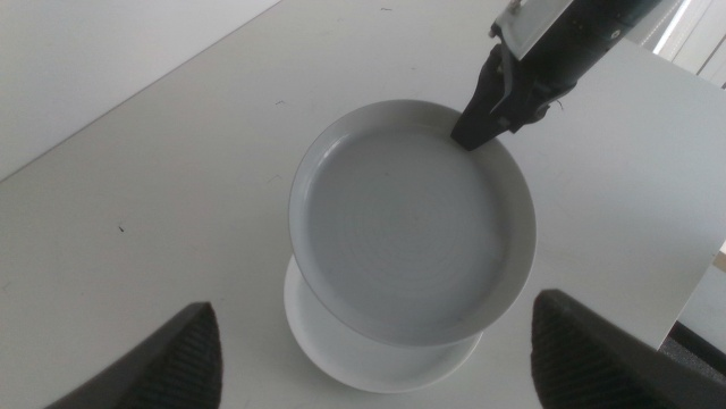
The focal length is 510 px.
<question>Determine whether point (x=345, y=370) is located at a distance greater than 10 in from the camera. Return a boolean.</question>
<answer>True</answer>
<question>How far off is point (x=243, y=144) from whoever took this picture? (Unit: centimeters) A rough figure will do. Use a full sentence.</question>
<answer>From the lens, point (x=243, y=144) is about 61 cm away.</answer>
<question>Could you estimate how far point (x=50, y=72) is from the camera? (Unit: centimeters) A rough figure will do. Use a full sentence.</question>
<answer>Point (x=50, y=72) appears at a camera distance of 53 cm.</answer>
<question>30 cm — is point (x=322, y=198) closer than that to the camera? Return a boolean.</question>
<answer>False</answer>
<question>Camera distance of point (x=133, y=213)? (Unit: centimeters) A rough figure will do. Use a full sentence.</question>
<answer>Point (x=133, y=213) sits 55 cm from the camera.</answer>
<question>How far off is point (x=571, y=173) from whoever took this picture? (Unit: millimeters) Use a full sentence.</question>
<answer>From the viewpoint of this photo, point (x=571, y=173) is 582 mm away.</answer>
